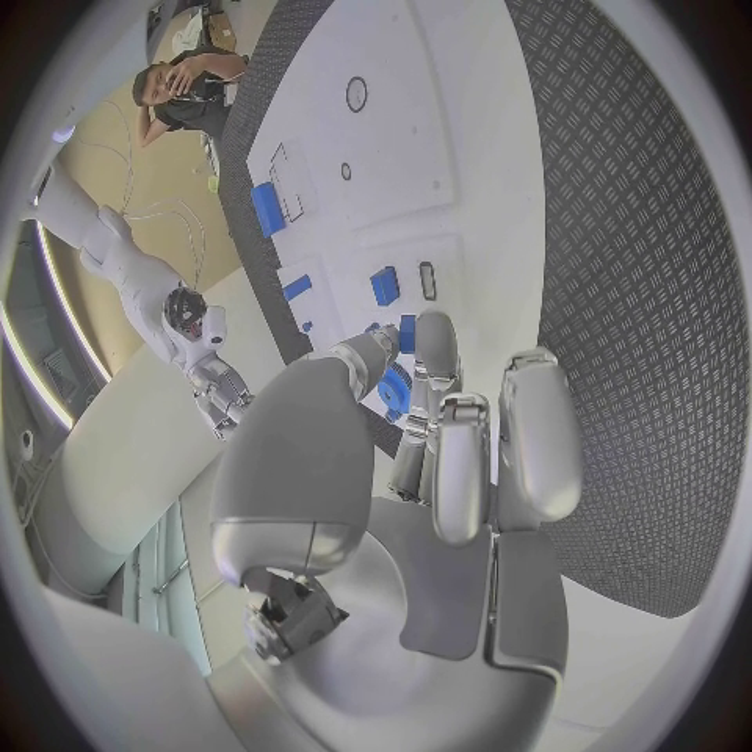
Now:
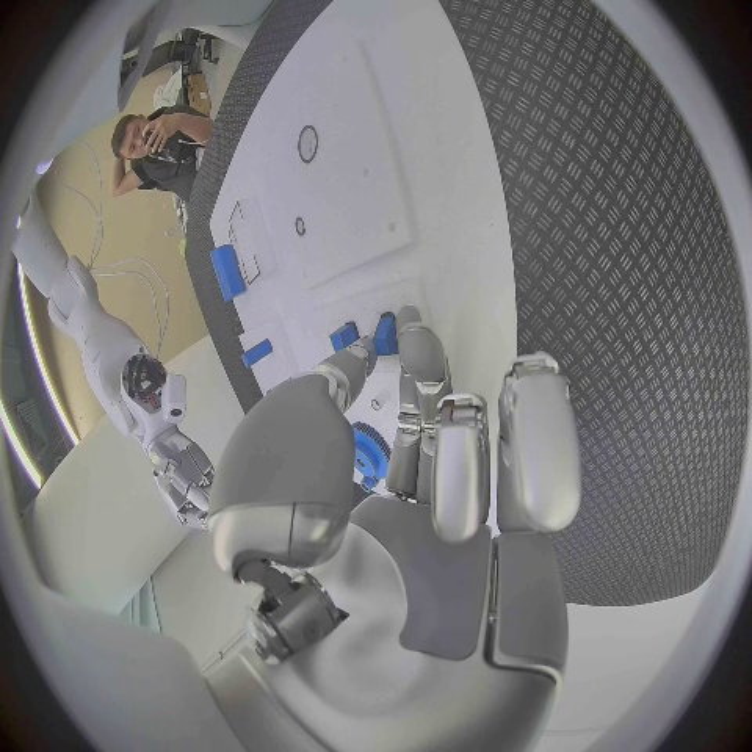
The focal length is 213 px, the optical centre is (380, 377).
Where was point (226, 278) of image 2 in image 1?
[266, 214]
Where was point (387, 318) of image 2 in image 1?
[426, 267]
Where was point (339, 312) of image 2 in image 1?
[380, 256]
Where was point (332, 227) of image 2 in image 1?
[379, 177]
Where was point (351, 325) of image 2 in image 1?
[391, 269]
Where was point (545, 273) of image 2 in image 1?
[574, 253]
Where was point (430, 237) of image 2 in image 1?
[471, 199]
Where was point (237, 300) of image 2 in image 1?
[275, 236]
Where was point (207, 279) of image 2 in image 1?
[243, 216]
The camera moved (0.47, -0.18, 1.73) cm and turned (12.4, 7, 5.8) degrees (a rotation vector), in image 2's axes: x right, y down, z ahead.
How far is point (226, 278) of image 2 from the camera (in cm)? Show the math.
Same point in image 1: (266, 214)
Lens distortion: too large to triangulate
Depth ≈ 22.6 cm
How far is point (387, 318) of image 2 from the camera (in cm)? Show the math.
Same point in image 1: (426, 267)
Lens distortion: too large to triangulate
Depth ≈ 13.2 cm
